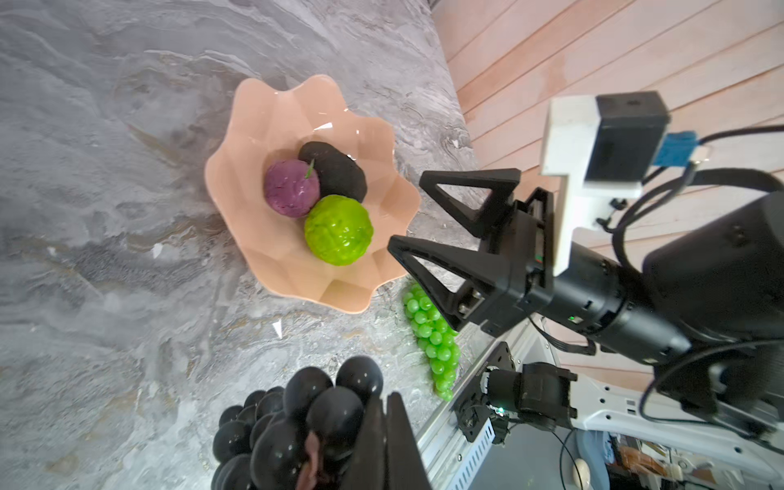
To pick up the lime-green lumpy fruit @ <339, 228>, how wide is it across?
about 2.8 in
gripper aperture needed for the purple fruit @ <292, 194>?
about 2.3 in
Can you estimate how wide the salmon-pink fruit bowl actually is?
about 9.6 in
